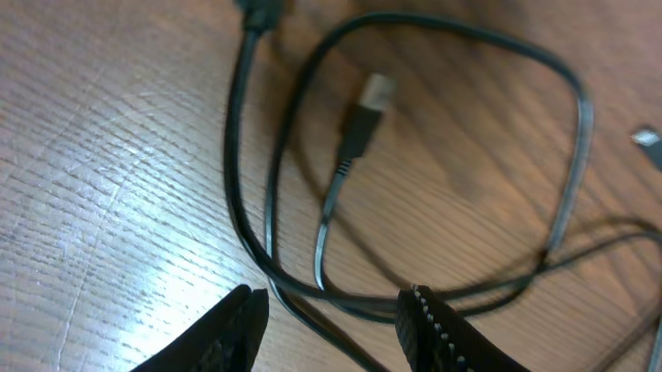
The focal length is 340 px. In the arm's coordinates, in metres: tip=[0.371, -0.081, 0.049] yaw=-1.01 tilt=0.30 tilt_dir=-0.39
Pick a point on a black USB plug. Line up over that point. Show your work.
Black USB plug: pixel (364, 115)
Spot straight below the gripper: (299, 227)
Offset right in the picture ≈ 0.026 m
Offset up in the picture ≈ 0.049 m
Picture right, in the arm's axes = (cos(yaw), sin(yaw)) = (cos(-1.01), sin(-1.01)) = (0.532, -0.847)
Picture up, in the arm's axes = (-sin(yaw), cos(yaw)) = (0.847, 0.532)
Move = offset right × picture right + offset up × picture up = 0.026 × (0.532, -0.847) + 0.049 × (0.847, 0.532) = (0.055, 0.004) m
New position = tip + move = (0.371, -0.081) + (0.055, 0.004) = (0.426, -0.077) m
Distance to move = √(0.055² + 0.004²) = 0.055 m
Lined up already (within 0.02 m)? 0.055 ≥ 0.02, so no
